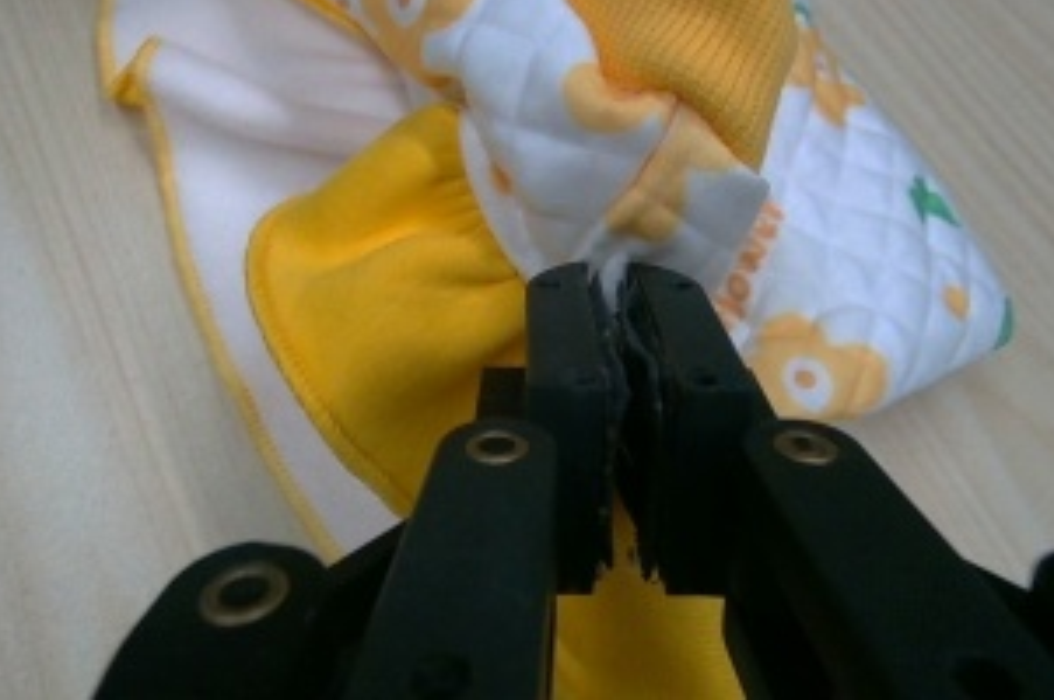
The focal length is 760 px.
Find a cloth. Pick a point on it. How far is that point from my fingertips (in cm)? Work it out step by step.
Where the fingertips would meet: at (601, 323), depth: about 11.2 cm
Cloth: at (397, 33), depth: about 11.6 cm
Forward = object depth - fingertip depth = 11.6 - 11.2 = 0.4 cm
Right of the fingertips: about -3.1 cm
Down from the fingertips: about -4.4 cm
Straight-line distance = sqrt(forward^2 + right^2 + down^2) = sqrt(0.4^2 + (-3.1)^2 + (-4.4)^2) = 5.4 cm
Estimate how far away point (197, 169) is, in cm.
15.9
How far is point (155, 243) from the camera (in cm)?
15.5
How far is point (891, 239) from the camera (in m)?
0.149
